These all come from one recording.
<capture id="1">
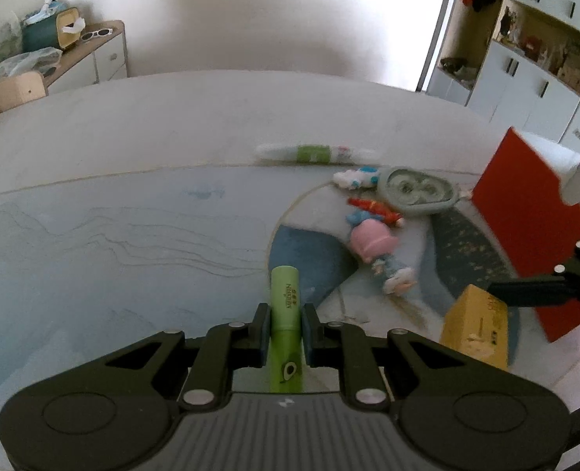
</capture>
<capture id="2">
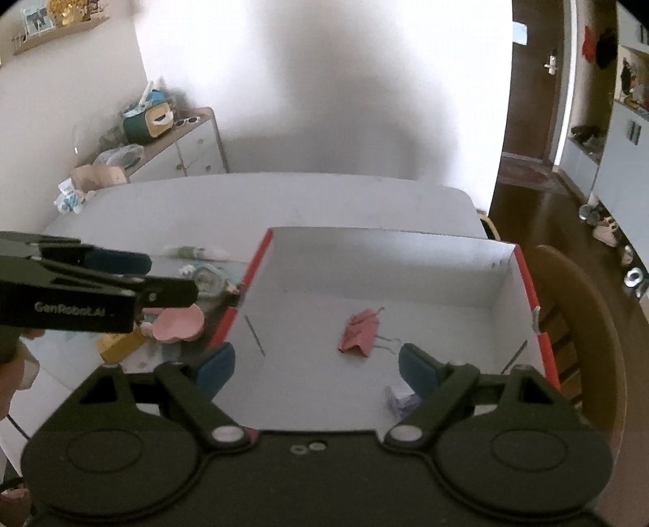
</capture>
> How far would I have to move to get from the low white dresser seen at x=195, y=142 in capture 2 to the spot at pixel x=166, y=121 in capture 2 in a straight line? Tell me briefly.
164 mm or so.
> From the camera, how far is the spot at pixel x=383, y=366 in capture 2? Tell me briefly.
Maybe 305 mm.
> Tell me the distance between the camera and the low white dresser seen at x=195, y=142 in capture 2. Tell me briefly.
I'd estimate 1104 mm.
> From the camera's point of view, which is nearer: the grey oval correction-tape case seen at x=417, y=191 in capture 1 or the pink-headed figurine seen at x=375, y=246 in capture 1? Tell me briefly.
The pink-headed figurine sits closer.
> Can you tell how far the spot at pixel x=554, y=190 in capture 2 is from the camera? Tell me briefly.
About 1859 mm.
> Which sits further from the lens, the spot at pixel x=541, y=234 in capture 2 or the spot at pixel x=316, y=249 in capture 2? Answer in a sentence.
The spot at pixel x=541, y=234 in capture 2 is the more distant one.
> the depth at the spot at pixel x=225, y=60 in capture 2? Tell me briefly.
Around 990 mm.
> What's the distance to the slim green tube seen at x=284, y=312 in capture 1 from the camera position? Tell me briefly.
About 141 mm from the camera.
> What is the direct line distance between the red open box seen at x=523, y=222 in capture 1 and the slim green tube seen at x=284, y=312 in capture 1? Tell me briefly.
approx 264 mm
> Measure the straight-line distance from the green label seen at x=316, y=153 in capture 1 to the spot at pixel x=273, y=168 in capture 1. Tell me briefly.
roughly 46 mm
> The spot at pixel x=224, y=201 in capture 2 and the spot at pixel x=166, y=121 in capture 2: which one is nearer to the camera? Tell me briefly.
That would be the spot at pixel x=224, y=201 in capture 2.
